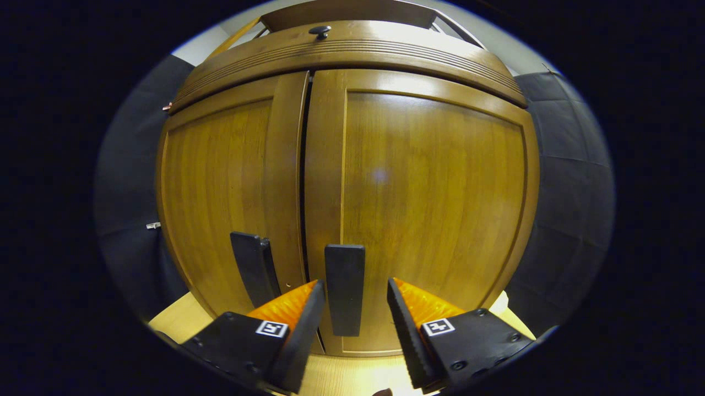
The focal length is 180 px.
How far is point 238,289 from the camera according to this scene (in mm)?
180

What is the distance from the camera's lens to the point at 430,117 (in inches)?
5.34

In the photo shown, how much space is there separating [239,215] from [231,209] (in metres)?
0.013

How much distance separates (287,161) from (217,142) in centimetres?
10.3

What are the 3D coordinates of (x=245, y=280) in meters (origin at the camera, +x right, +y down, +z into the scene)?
(-0.099, 0.081, 0.123)

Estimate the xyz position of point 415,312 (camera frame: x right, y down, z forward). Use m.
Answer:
(0.036, 0.073, 0.079)

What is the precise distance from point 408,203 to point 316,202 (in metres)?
0.081

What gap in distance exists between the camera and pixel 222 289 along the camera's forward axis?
184 millimetres

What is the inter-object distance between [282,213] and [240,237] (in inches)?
1.89

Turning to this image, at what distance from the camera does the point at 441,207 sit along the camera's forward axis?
151 millimetres

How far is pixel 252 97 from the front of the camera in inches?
5.28

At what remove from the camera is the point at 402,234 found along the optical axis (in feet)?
0.517

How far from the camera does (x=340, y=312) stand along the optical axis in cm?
13.2

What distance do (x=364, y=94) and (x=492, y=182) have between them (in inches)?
6.44

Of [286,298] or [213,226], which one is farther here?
[213,226]

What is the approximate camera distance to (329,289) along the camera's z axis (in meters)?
0.127

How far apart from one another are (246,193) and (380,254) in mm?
151

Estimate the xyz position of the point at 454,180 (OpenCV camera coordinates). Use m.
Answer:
(0.094, -0.023, 0.146)

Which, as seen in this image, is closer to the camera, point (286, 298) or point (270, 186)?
point (286, 298)

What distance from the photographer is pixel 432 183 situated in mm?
148
